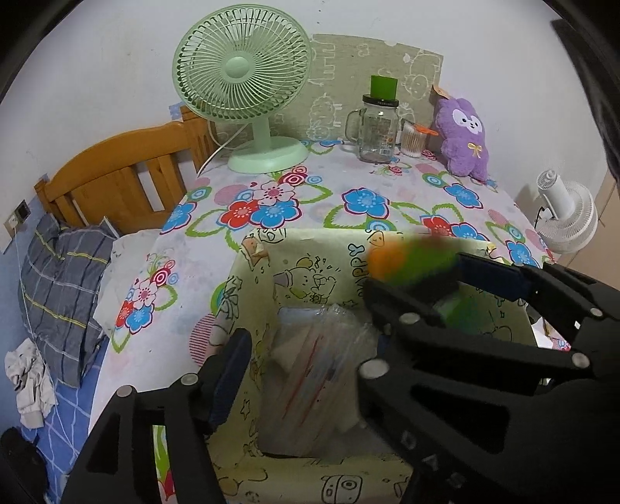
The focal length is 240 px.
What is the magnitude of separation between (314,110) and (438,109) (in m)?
0.31

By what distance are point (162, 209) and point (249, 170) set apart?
1.453 feet

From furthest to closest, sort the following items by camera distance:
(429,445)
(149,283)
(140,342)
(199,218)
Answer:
(199,218), (149,283), (140,342), (429,445)

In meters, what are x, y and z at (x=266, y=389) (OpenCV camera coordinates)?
(-0.032, 0.083, 0.151)

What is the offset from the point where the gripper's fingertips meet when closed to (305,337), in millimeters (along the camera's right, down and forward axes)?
(-5, 13, 38)

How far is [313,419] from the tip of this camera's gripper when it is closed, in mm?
63

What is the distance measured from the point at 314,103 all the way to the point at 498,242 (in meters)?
0.49

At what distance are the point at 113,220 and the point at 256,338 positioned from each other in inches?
34.76

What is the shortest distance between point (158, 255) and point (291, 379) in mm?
262

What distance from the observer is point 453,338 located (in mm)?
61

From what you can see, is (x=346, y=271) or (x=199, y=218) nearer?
(x=346, y=271)

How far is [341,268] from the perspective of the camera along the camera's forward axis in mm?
173

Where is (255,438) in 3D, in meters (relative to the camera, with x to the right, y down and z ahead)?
(-0.037, 0.110, 0.125)

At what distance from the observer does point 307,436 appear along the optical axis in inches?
5.17

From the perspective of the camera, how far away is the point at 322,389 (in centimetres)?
14.5

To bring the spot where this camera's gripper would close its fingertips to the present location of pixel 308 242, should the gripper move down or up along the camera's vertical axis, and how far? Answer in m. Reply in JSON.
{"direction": "up", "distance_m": 0.054}

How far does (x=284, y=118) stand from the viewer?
49.4 cm

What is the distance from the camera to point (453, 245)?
0.15 meters

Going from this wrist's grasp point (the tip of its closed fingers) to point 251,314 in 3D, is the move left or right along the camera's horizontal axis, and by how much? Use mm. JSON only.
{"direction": "left", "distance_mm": 39}

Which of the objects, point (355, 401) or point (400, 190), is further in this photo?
point (400, 190)

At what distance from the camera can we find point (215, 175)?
426 millimetres

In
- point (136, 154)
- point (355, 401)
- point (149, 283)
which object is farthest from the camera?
point (136, 154)

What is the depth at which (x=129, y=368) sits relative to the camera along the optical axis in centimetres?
18.0

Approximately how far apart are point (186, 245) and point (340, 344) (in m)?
0.25

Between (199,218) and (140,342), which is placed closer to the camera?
(140,342)

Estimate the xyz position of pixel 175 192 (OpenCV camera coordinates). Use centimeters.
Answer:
(-40.9, -23.3, 59.9)

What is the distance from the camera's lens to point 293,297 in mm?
202
